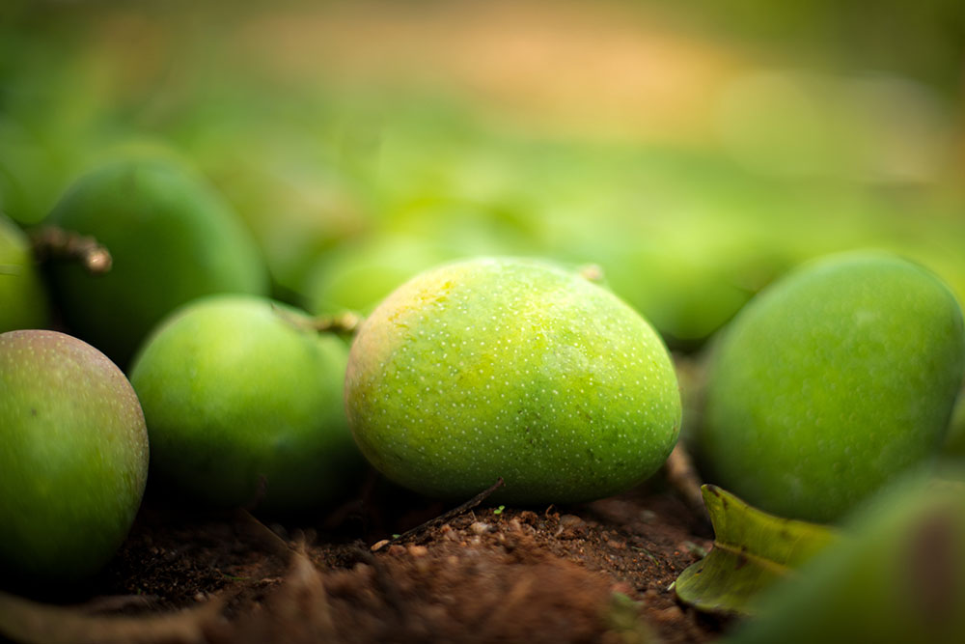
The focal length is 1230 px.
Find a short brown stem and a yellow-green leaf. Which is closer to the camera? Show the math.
Short brown stem: at (70, 249), depth ≈ 39.1 cm
Yellow-green leaf: at (746, 554), depth ≈ 30.3 cm
Comparison: 30.3 < 39.1
Closer: yellow-green leaf
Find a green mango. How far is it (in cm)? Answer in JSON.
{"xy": [510, 385], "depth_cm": 32.0}
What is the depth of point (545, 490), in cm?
33.1
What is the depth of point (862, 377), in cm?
35.1
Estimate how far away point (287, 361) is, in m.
0.363
